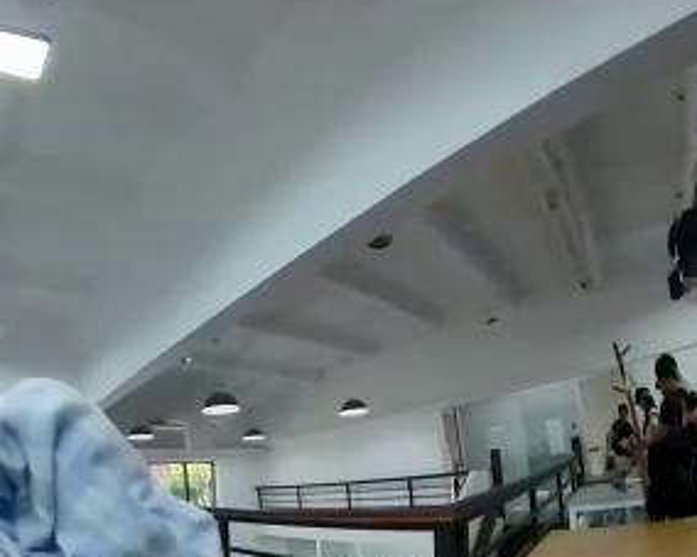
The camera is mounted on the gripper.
How much distance lies between point (101, 379) and point (359, 239), point to point (cm)? Number only. Answer: 312
What is the distance between point (447, 290) and point (256, 452), measured point to point (cm)? Number only. Answer: 458
What's the camera's distance to point (447, 290) (cm)? Number only. Answer: 616
How far is point (101, 379) from me, looking through this camera (cm)? Number only. Answer: 321
